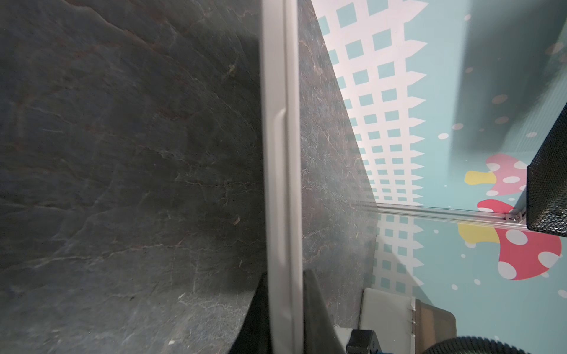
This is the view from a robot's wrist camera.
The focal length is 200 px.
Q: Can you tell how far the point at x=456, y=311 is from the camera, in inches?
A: The camera is 24.2in from the point at x=456, y=311.
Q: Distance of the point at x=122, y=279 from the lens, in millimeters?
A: Estimated at 115mm.
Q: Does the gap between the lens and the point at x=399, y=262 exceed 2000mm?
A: No.
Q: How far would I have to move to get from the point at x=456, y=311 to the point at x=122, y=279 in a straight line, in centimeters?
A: About 87.2cm.
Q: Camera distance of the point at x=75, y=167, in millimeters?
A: About 100mm.
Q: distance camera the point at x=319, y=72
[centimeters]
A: Depth: 34.2cm.
